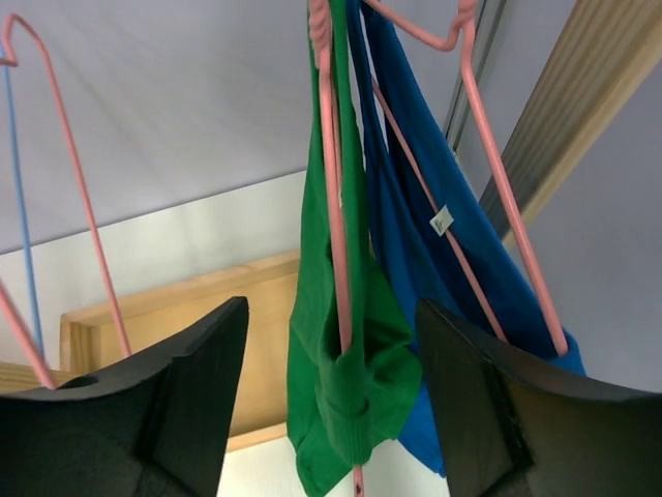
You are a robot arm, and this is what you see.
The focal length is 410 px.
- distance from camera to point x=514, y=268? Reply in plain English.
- Around 7.2 in.
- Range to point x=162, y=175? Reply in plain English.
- I'd say 24.0 in.
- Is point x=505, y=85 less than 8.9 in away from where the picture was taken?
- no
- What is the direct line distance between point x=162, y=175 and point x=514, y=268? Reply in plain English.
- Just about 22.1 in.
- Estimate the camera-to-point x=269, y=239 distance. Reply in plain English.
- Roughly 25.7 in from the viewpoint.
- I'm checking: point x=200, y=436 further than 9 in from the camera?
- no
